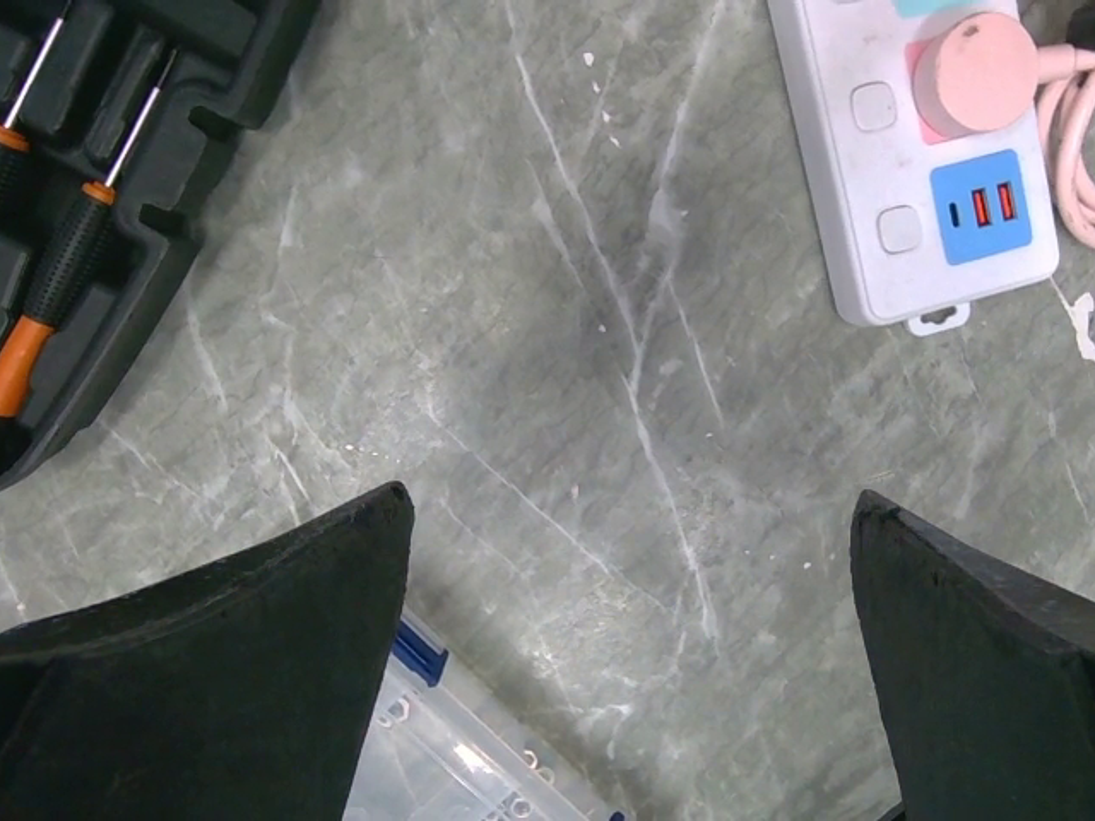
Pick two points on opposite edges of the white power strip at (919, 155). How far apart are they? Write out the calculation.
True size: about 8.1 cm
Opposite edges: (808, 175), (1037, 134)
Size in the image = sqrt((1037 - 808)^2 + (175 - 134)^2) = 233 px
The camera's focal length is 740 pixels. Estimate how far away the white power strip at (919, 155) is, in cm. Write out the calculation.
Depth = focal length * true size / size in the image = 740 * 8.1 / 233 = 25.7 cm
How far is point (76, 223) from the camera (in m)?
0.221
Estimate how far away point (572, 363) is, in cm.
27.5
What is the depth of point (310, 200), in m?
0.254
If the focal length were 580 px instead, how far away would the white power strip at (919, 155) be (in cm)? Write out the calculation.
Depth = focal length * true size / size in the image = 580 * 8.1 / 233 = 20.2 cm
